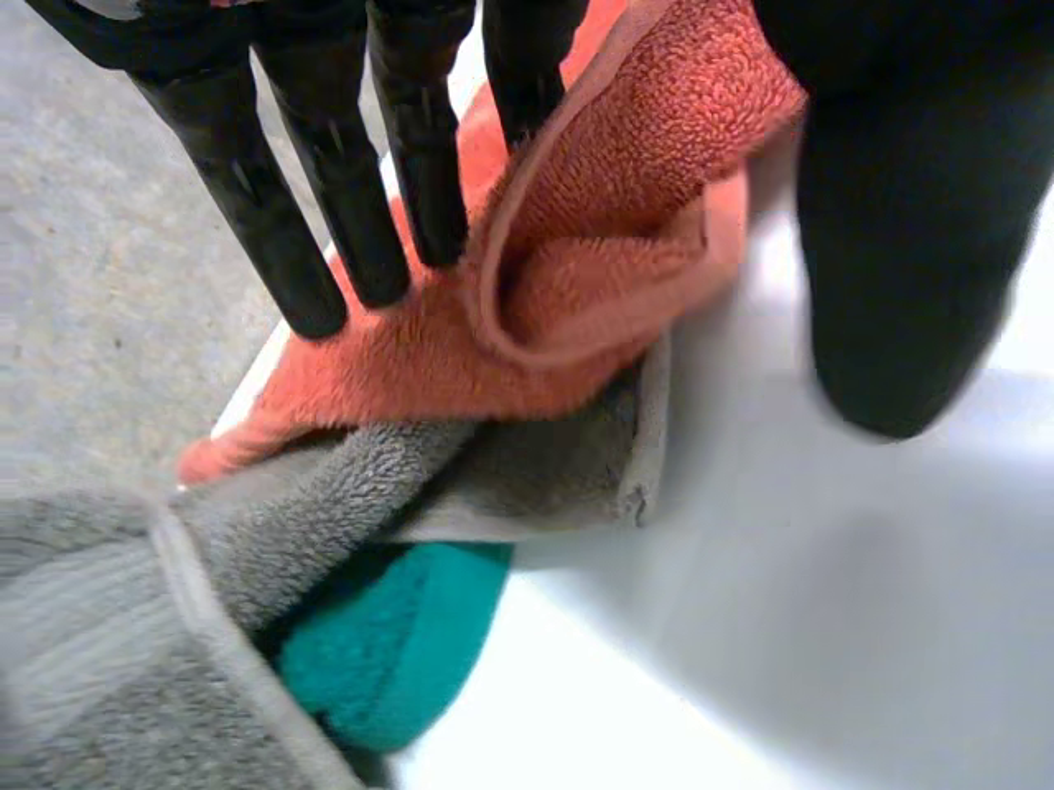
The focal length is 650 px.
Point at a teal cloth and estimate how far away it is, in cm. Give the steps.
Position in the image: (397, 644)
Endpoints: (350, 560), (460, 688)
Apparent size = √((460 − 350)² + (688 − 560)²) = 169 px
Real size ≈ 4.3 cm
Distance from the camera = focal length × real size / apparent size = 650 × 4.3 / 169 = 16.5 cm
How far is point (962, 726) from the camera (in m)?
0.090
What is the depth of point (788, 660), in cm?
11.0
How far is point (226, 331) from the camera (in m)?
0.577
